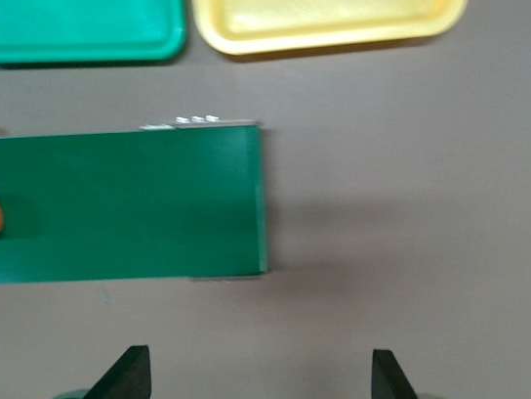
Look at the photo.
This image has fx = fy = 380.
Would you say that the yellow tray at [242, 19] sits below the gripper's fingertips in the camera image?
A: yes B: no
B
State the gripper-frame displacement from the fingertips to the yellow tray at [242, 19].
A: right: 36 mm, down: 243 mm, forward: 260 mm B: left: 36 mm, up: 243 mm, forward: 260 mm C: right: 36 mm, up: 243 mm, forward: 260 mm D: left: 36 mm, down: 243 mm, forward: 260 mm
B
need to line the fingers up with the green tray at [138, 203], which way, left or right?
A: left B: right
A
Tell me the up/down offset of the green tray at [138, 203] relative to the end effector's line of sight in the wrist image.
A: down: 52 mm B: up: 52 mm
B
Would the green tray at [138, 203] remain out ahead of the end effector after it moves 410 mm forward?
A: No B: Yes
A
